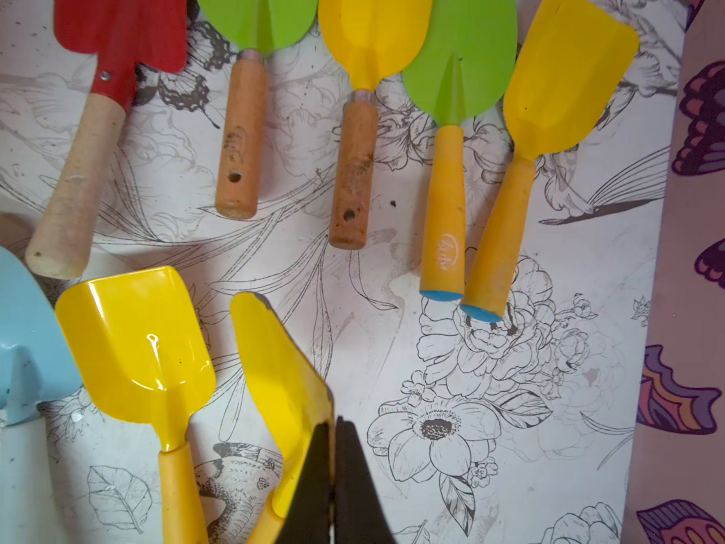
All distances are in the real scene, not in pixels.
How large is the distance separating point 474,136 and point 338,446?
20.7 centimetres

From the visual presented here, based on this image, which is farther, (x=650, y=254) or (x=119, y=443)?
(x=650, y=254)

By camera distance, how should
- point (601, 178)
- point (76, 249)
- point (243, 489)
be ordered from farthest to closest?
point (601, 178)
point (243, 489)
point (76, 249)

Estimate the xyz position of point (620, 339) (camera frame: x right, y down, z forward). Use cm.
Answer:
(19.8, 4.8, 25.9)

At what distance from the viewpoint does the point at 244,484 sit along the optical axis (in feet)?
0.641

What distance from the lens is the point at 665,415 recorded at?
0.976 ft

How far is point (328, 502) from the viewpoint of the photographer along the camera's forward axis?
0.065 metres

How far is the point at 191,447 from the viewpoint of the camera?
7.31 inches

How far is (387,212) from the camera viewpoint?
0.207 metres

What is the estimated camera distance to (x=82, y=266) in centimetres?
13.4

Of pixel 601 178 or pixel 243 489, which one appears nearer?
pixel 243 489

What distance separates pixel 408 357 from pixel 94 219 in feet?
0.651

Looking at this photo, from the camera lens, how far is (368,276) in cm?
20.7

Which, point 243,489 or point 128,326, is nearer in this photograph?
point 128,326

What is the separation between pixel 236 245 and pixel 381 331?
10.9 cm

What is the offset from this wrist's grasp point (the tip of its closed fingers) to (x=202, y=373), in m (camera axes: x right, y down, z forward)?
(-0.087, 0.007, 0.079)

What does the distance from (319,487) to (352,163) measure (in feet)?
0.477

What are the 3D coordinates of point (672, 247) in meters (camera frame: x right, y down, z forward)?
(0.275, -0.021, 0.303)

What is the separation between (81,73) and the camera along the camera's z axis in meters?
0.156

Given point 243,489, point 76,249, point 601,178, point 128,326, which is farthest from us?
point 601,178

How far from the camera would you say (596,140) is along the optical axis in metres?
0.242

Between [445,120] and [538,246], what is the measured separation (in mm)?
110

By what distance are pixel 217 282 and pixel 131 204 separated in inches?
2.57

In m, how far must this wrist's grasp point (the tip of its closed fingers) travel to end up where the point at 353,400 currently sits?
0.119

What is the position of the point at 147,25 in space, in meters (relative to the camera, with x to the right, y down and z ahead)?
(-0.120, -0.128, 0.156)

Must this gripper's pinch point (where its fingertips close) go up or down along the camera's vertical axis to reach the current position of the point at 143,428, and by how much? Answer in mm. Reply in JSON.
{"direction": "down", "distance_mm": 41}

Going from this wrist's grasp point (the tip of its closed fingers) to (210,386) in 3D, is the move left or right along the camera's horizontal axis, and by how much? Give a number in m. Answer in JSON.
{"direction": "left", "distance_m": 0.083}
